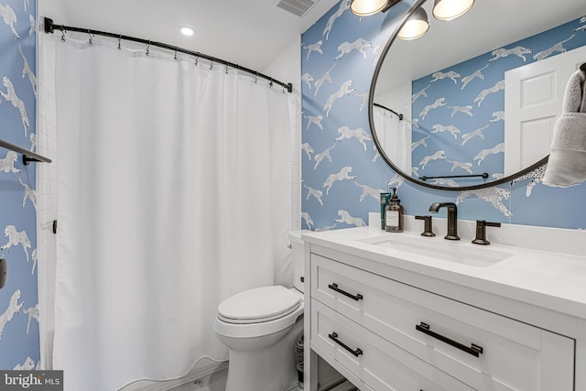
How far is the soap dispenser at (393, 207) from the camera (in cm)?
128.5
